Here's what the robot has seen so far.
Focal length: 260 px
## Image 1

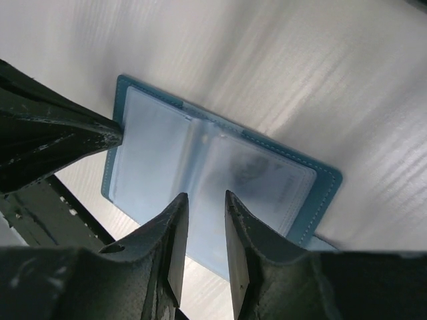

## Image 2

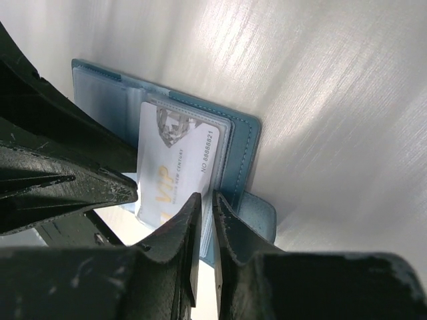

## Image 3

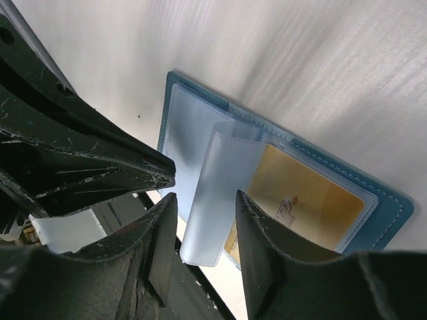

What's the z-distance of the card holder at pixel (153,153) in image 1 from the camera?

Approx. 0.179 meters

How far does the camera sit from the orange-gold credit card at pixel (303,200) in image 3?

Approx. 0.132 meters

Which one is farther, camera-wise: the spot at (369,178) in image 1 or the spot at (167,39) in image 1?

The spot at (167,39) in image 1

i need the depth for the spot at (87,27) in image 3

Approx. 0.249 meters

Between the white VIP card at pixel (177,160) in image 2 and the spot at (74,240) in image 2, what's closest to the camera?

The white VIP card at pixel (177,160) in image 2

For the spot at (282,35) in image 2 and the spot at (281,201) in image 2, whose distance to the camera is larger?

The spot at (281,201) in image 2

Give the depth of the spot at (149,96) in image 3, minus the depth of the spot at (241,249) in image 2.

0.133 meters

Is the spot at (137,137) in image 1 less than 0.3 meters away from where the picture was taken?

Yes

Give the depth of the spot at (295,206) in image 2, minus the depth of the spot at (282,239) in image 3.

0.044 meters

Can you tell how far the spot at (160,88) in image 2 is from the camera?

Approx. 0.152 meters

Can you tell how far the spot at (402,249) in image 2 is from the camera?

Approx. 0.105 meters

